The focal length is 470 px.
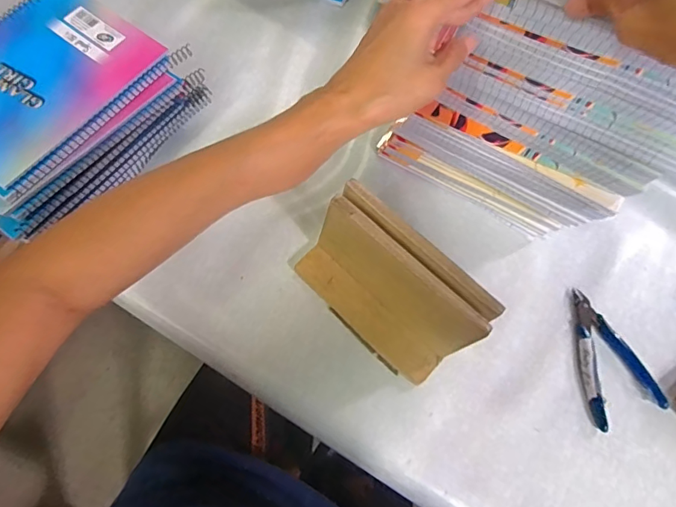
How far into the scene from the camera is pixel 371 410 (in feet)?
1.474

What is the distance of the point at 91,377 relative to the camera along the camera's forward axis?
1.195 m

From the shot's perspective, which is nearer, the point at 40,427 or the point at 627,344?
the point at 627,344

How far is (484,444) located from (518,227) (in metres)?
0.221

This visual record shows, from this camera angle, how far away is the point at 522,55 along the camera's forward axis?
1.128 ft

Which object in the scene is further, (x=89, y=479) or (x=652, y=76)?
(x=89, y=479)

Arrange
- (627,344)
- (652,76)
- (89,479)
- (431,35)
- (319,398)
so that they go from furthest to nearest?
(89,479)
(627,344)
(319,398)
(652,76)
(431,35)

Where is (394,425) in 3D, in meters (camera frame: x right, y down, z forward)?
(0.047, 0.149, 0.447)

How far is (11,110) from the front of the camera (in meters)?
0.386

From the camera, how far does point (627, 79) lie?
33.1 centimetres

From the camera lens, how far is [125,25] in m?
0.435

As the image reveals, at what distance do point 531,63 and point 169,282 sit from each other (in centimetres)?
36.9

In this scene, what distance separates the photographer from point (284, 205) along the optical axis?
49.9 cm

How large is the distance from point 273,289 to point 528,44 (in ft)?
0.998

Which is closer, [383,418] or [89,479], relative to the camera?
[383,418]

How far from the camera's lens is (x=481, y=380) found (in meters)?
0.471

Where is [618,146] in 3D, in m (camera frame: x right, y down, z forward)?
(0.212, -0.084, 0.373)

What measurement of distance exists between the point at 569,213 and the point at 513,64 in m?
0.172

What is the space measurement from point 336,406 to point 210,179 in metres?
0.254

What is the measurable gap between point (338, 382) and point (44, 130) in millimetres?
347

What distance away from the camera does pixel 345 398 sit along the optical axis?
0.450 meters

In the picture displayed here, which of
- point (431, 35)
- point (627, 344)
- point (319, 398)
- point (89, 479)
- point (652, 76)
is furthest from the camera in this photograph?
point (89, 479)

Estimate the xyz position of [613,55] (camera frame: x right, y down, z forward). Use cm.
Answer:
(18.5, -13.5, 32.3)
